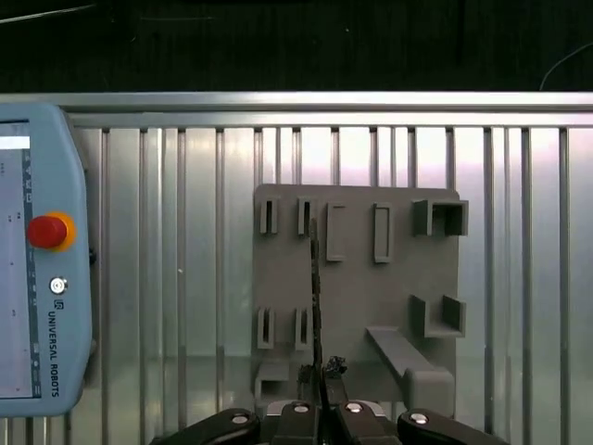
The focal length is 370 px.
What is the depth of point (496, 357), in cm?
37.8
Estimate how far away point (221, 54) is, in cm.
116.8
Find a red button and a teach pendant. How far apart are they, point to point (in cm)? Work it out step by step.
Red button: pixel (47, 230), depth ≈ 31.5 cm
Teach pendant: pixel (37, 325), depth ≈ 34.0 cm
Gap across the image ≈ 9.4 cm
Depth gap = 34.0 - 31.5 = 2.5 cm
Total distance = sqrt(gap across the image^2 + depth gap^2) = sqrt(9.4^2 + 2.5^2) = 9.7 cm
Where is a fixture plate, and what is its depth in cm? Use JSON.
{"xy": [362, 278], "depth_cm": 37.0}
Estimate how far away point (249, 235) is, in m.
0.375
